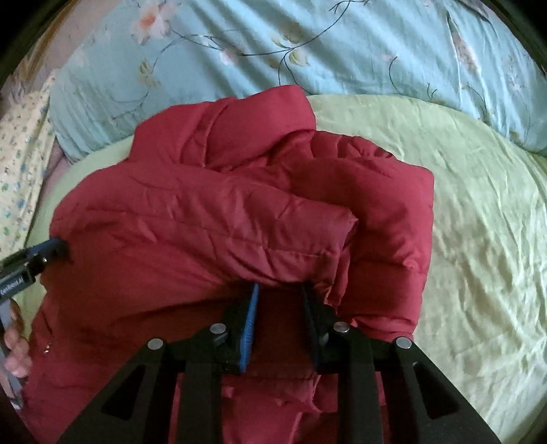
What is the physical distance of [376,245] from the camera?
102 mm

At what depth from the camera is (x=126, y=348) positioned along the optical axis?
0.329 ft

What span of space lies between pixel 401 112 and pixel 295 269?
0.276 metres

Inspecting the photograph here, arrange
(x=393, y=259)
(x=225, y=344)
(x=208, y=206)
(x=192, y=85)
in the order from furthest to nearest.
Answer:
(x=192, y=85)
(x=208, y=206)
(x=393, y=259)
(x=225, y=344)

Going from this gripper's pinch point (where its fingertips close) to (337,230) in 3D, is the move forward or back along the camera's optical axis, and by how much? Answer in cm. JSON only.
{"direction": "back", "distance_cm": 2.3}

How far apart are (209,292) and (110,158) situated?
0.451 meters

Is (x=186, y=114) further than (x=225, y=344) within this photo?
Yes

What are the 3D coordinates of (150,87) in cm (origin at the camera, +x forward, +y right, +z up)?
(26.8, -23.6, 27.3)

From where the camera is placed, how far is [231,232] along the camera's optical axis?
0.381 feet

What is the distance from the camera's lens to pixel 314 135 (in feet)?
0.675

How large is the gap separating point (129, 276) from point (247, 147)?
0.157m

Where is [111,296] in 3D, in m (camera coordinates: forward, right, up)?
(0.106, -0.112, -0.043)

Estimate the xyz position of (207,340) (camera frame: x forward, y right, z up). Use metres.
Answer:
(0.066, -0.025, -0.039)

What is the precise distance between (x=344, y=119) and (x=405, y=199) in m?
0.188

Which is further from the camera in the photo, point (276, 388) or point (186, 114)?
point (186, 114)

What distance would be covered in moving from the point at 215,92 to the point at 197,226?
0.296 m

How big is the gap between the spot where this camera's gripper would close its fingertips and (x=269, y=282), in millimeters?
17

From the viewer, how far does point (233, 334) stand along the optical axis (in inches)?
2.86

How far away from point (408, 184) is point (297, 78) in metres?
0.257

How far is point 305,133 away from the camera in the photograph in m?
0.204

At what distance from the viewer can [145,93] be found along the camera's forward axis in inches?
10.91

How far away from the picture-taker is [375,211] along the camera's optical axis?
105 mm

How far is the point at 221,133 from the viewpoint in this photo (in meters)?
0.202

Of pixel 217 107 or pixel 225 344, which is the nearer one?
pixel 225 344

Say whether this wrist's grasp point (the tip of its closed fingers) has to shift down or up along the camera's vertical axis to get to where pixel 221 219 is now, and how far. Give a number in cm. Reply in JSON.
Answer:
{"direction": "up", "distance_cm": 4.5}

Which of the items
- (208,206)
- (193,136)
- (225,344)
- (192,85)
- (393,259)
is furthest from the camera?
(192,85)

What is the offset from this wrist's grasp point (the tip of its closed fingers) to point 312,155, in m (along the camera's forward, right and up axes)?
(0.058, 0.032, 0.110)
